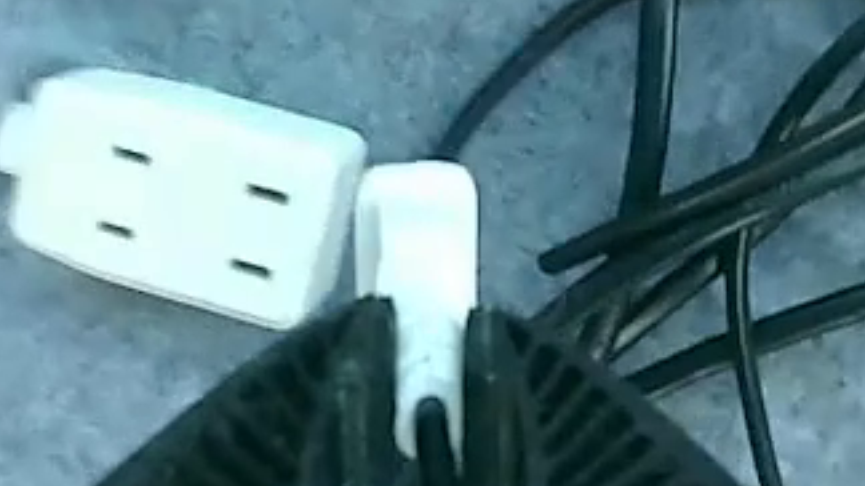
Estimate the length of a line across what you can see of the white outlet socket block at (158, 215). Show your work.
Real size ~ 3.5 cm
Opposite edges: (138, 289), (196, 86)
Size in the image = sqrt((196 - 138)**2 + (289 - 86)**2) = 211 px
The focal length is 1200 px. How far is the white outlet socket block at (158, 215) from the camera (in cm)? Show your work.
Distance = focal length * real size / size in the image = 1200 * 3.5 / 211 = 19.9 cm
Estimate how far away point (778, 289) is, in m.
0.200
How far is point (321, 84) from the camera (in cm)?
20.8
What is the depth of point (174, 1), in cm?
21.0
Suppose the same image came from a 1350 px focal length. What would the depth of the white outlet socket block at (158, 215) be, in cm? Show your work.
Distance = focal length * real size / size in the image = 1350 * 3.5 / 211 = 22.4 cm
